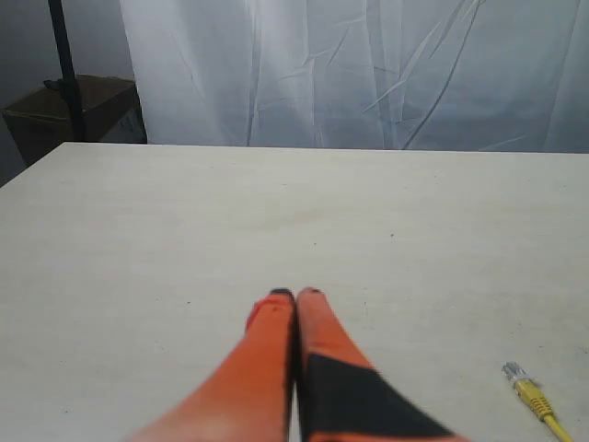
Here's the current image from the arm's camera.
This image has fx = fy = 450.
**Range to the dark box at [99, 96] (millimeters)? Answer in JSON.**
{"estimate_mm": 897}

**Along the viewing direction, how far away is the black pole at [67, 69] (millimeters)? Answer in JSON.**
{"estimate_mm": 771}

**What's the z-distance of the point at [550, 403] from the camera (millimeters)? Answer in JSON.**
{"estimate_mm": 315}

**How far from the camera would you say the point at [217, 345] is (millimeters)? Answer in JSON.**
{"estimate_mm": 361}

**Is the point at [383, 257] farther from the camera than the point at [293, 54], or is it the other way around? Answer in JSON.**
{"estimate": "point at [293, 54]"}

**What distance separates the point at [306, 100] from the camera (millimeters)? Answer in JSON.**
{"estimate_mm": 812}

